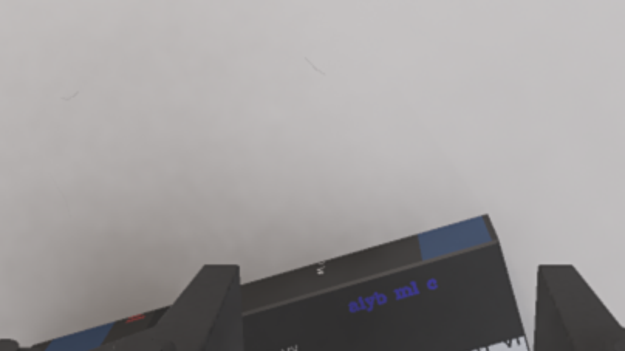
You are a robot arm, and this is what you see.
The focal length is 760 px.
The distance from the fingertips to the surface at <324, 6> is 13 cm.
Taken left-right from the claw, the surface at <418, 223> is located 1 cm right.
